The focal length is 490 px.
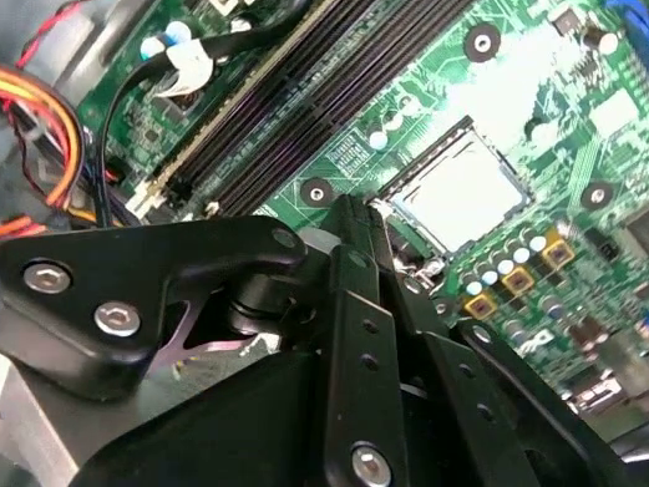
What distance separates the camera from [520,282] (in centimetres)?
20.1

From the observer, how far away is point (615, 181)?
0.19 metres

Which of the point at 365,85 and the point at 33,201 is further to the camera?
the point at 365,85

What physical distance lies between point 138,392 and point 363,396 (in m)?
0.03

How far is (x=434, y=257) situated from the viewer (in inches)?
7.94

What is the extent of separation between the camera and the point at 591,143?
18.0 centimetres

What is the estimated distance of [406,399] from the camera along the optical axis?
0.09 meters

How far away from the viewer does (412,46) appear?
0.16m

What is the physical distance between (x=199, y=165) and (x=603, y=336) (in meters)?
0.18

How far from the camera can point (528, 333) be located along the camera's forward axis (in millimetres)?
224

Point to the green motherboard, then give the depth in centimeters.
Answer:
[417, 100], 17.2 centimeters

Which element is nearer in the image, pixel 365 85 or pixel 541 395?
pixel 541 395

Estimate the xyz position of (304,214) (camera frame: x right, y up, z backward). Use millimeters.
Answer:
(-8, 11, -193)

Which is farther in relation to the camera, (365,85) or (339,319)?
(365,85)

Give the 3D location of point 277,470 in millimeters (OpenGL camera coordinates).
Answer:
(-6, -30, -64)

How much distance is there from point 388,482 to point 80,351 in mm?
44

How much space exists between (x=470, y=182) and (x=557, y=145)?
0.04 metres

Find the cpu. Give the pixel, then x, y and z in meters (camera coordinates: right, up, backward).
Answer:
(464, 191), at (0.051, 0.019, -0.182)

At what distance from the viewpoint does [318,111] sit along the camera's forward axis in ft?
0.55
